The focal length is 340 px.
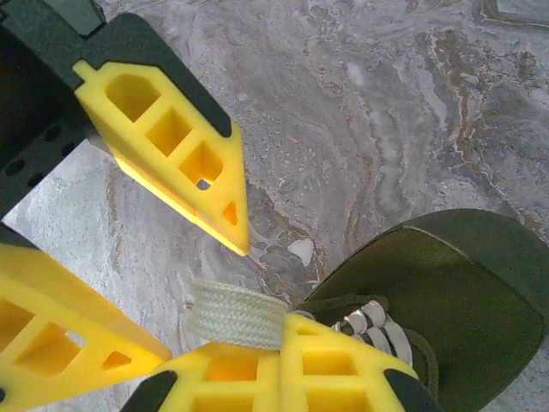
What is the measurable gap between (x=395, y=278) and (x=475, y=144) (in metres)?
0.14

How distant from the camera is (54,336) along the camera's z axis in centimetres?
8.5

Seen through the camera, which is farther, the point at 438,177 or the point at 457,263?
the point at 438,177

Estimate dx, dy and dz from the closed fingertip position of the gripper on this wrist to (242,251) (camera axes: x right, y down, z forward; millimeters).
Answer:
(-11, -22, 9)

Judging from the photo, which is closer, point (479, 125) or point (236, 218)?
point (236, 218)

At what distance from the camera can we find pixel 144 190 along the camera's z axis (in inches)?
12.77

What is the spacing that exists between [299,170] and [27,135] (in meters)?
0.21

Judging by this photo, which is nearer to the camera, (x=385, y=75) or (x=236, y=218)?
(x=236, y=218)

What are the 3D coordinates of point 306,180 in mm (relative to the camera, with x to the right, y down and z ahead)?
(26, -22, 281)

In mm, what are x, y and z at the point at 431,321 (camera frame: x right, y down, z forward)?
(80, 59, 171)

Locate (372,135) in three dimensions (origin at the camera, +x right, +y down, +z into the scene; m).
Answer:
(0.082, -0.060, 0.283)

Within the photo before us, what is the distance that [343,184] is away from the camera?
10.64 inches

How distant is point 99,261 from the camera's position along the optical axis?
30.2 centimetres

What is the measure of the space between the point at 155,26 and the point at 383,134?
353 millimetres

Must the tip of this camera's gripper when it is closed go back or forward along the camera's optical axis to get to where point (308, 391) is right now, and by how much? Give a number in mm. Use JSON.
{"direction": "back", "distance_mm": 36}

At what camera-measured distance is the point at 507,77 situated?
273 mm

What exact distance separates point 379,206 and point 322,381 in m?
0.21

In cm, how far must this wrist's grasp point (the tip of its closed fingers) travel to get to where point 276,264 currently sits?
16.3

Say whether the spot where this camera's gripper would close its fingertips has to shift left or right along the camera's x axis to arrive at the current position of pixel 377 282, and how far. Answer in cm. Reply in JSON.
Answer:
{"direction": "right", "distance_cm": 5.9}

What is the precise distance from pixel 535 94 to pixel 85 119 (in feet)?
1.02

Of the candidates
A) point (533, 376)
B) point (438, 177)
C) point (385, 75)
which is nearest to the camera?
point (533, 376)

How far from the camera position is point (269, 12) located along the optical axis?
0.40 m

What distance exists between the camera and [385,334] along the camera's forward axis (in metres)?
0.16

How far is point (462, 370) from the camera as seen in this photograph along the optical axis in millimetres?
163

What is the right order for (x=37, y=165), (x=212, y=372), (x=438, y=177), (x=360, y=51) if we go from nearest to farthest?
(x=212, y=372), (x=37, y=165), (x=438, y=177), (x=360, y=51)

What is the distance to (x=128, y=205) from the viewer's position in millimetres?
322
